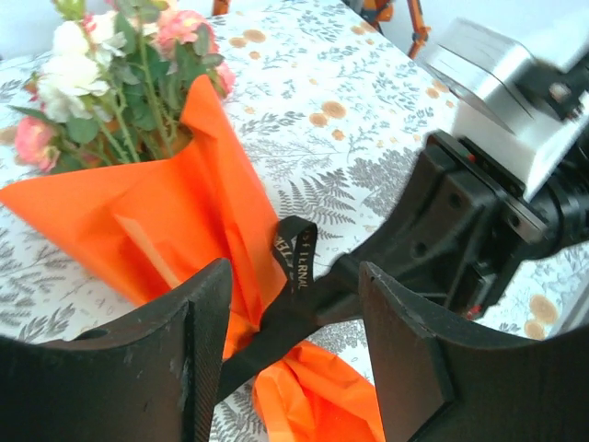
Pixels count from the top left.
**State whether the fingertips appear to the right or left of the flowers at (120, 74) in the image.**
right

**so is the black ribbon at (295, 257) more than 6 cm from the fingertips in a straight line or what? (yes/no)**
Yes

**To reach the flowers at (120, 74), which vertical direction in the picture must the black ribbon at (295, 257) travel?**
up

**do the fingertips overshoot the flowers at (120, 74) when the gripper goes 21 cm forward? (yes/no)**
No

